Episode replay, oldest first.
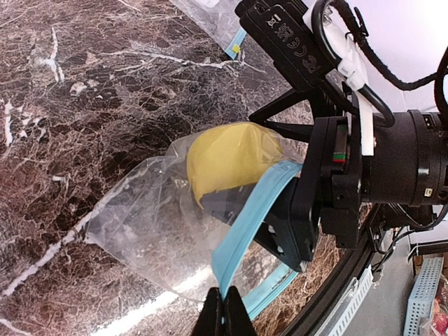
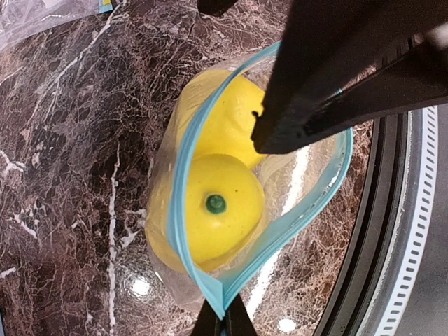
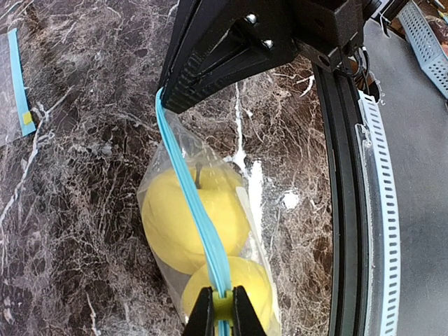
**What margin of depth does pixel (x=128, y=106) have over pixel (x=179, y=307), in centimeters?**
5.6 centimeters

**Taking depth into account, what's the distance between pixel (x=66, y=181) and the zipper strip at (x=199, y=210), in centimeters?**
16.8 centimeters

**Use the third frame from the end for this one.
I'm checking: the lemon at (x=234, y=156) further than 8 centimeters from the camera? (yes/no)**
yes

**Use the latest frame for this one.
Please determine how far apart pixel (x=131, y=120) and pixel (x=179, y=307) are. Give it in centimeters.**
18.5 centimeters

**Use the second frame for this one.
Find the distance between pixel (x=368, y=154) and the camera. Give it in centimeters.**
22.4 centimeters

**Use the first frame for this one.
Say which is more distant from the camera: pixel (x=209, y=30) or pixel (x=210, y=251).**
pixel (x=209, y=30)

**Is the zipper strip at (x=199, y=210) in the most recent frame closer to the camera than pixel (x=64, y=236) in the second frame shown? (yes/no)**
yes

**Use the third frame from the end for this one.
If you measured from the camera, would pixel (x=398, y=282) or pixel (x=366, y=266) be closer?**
pixel (x=366, y=266)

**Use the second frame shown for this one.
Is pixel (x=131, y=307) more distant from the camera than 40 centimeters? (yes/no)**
no

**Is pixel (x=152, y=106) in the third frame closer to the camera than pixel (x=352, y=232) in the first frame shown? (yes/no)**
no

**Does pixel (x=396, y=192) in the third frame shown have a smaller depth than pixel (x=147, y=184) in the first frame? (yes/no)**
no

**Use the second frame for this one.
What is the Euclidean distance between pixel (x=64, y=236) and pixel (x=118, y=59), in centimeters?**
18.8 centimeters

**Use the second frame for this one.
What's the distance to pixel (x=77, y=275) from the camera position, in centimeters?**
18.6 centimeters

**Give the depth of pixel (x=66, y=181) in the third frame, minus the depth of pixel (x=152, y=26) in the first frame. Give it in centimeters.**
-4.1 centimeters

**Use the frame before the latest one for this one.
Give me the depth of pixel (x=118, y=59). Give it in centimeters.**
22.1 centimeters

